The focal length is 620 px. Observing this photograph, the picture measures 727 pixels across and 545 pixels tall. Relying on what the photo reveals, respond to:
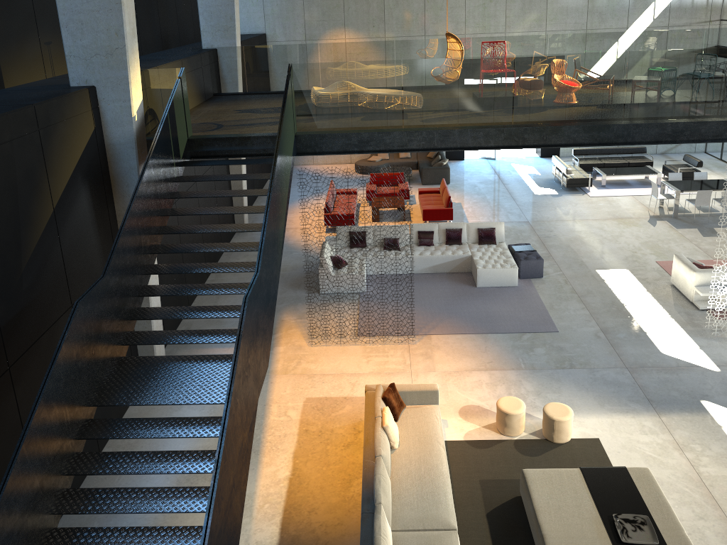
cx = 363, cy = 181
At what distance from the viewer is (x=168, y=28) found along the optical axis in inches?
621

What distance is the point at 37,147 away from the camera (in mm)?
7262

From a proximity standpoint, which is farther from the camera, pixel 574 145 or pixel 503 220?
pixel 503 220

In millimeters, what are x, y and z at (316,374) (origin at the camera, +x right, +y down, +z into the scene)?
(-763, 3167, 10228)

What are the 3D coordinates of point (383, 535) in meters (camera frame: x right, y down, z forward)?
(0.20, 3.56, 6.26)

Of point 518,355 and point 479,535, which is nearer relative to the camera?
point 479,535

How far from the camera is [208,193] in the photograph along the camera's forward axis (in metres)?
9.25

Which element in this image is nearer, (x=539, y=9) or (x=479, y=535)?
(x=479, y=535)

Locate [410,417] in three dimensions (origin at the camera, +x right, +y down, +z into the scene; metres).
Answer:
(0.64, 3.21, 8.47)

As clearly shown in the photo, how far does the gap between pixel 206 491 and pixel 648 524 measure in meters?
4.60

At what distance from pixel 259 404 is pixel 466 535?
3.74 metres

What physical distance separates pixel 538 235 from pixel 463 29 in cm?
909

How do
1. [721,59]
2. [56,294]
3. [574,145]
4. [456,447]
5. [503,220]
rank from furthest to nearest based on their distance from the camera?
[721,59] > [503,220] > [574,145] > [456,447] > [56,294]

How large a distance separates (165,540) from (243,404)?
51.6 inches

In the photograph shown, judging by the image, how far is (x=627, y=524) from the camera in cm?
660

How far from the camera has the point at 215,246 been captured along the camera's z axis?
8492mm

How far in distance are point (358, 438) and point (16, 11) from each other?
7.92 m

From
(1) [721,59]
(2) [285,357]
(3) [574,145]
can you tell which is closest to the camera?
(3) [574,145]

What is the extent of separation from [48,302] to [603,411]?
7.64 m

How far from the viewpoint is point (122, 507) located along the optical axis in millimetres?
5783

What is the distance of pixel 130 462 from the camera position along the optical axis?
6.12 meters

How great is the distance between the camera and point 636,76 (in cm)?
1258

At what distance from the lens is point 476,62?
2438cm
